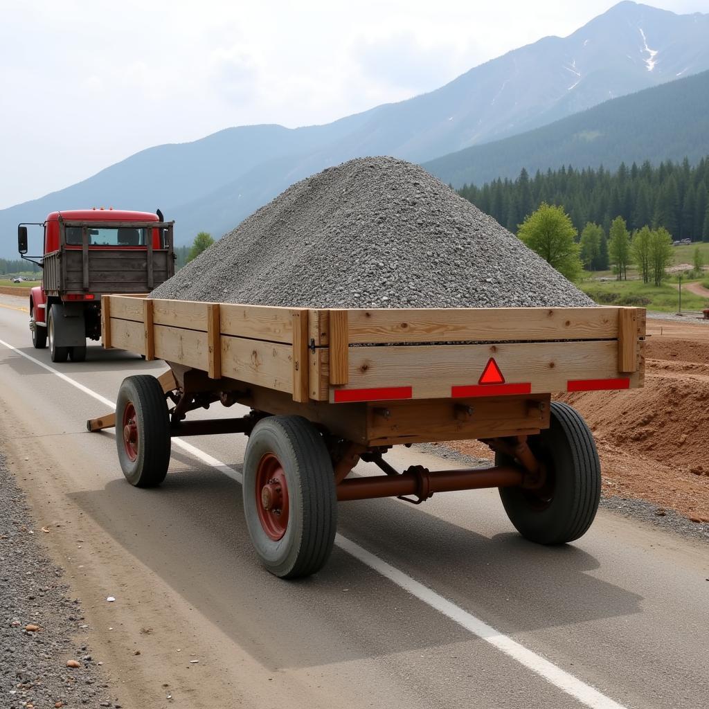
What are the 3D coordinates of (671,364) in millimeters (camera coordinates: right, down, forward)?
(5166, 163, 13961)

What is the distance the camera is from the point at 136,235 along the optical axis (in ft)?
55.6

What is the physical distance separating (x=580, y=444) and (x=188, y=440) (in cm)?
498

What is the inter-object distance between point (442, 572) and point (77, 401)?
825 centimetres

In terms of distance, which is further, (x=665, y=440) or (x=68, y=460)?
(x=665, y=440)

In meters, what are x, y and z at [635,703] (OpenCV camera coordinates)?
(1.12, 1.39, 3.42)

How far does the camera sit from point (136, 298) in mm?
7062

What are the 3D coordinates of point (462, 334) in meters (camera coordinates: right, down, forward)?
(0.56, -0.10, 4.47)

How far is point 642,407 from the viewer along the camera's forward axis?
1027cm

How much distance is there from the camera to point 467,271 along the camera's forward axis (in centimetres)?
543

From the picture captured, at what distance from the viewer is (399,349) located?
14.3 ft

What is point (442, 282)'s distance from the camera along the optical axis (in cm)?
527

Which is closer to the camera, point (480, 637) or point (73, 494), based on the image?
point (480, 637)

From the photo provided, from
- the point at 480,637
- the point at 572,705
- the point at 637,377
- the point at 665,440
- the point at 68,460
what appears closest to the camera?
the point at 572,705

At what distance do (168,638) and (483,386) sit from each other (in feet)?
6.61

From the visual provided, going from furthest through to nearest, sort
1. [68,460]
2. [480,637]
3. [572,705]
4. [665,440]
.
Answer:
[665,440]
[68,460]
[480,637]
[572,705]

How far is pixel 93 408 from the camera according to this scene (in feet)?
37.1

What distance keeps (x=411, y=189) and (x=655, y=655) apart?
3.45 metres

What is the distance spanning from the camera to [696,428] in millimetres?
9664

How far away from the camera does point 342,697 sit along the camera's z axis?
348cm

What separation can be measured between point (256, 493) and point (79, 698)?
1.94m

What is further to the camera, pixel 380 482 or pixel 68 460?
pixel 68 460

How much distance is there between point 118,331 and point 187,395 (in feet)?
3.75
